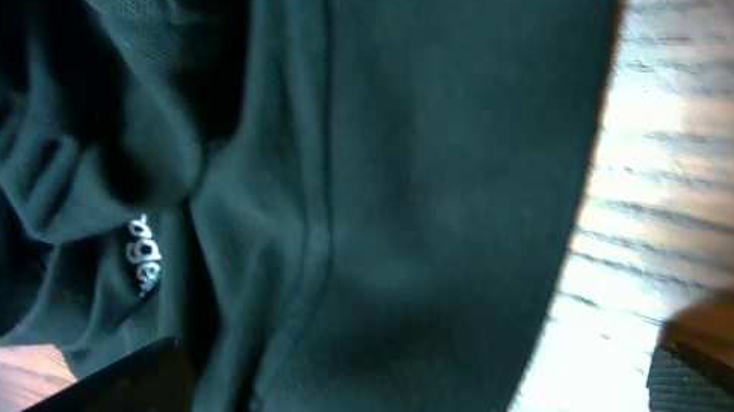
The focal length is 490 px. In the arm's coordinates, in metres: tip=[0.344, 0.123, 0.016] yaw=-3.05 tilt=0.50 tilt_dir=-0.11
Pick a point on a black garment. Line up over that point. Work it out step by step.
Black garment: at (305, 85)
Where the gripper would land: (460, 316)
Gap right in the picture ≈ -0.033 m
Gap up in the picture ≈ 0.050 m
Picture right, in the arm's axes = (cos(yaw), sin(yaw)) = (cos(-3.05), sin(-3.05)) = (-0.996, -0.091)
Picture up, in the arm's axes = (-sin(yaw), cos(yaw)) = (0.091, -0.996)
Move = gap right × picture right + gap up × picture up = -0.033 × (-0.996, -0.091) + 0.050 × (0.091, -0.996) = (0.037, -0.047) m
New position = tip + move = (0.344, 0.123) + (0.037, -0.047) = (0.381, 0.076) m
Distance to move = √(0.037² + (-0.047)²) = 0.060 m
Already lined up (within 0.02 m)? 0.060 ≥ 0.02, so no
